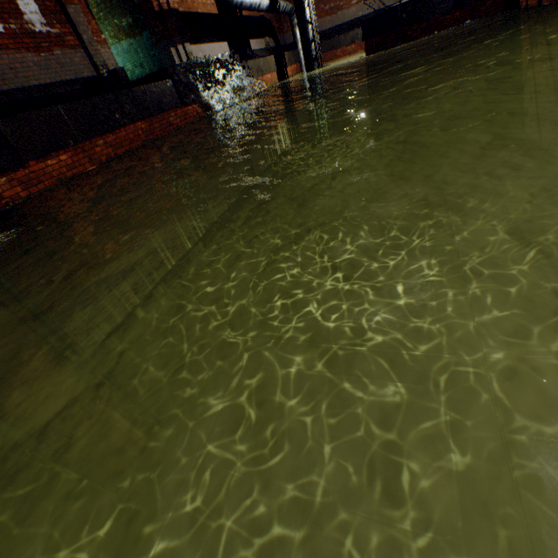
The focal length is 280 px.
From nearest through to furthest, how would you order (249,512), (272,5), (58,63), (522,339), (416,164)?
1. (249,512)
2. (522,339)
3. (58,63)
4. (416,164)
5. (272,5)

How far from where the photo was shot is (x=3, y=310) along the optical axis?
10.9 ft

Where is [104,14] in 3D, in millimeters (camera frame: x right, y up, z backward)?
(-7333, 11100, -11703)

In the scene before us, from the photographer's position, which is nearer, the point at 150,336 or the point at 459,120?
the point at 150,336

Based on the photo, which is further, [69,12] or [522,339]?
[69,12]

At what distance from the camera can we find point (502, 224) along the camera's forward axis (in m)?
6.75

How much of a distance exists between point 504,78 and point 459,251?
359 inches

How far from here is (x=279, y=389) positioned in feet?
17.6

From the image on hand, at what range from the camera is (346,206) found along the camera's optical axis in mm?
10734

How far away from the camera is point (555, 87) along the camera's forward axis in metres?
7.09

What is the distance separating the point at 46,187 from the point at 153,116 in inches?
142

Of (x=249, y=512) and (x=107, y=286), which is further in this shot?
(x=107, y=286)

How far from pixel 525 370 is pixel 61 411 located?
6.64 metres

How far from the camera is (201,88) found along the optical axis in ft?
30.6

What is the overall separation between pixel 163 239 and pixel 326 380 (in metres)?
5.80

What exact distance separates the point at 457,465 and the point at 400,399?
1.08m

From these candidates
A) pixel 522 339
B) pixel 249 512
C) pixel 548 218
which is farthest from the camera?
pixel 548 218

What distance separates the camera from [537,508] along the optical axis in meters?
3.07

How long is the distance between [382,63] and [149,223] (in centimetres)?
1207

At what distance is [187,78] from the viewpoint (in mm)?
8734

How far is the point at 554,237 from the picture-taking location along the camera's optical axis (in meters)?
5.67

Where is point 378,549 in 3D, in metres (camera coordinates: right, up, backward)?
(1.20, -3.26, -3.36)

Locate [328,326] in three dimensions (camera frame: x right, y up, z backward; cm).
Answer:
(108, -104, -610)
